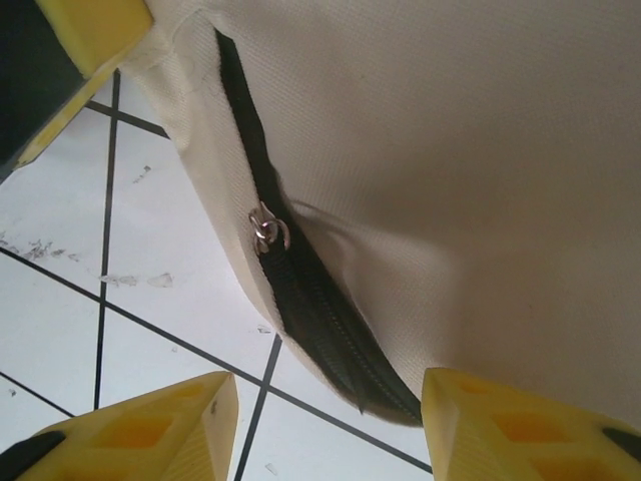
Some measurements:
Determine the left-right offset of the dark zipper from the fingertips. Answer: 0.1 cm to the left
How far does the TCP still need to travel forward to reach the level of the dark zipper? Answer: around 3.4 cm
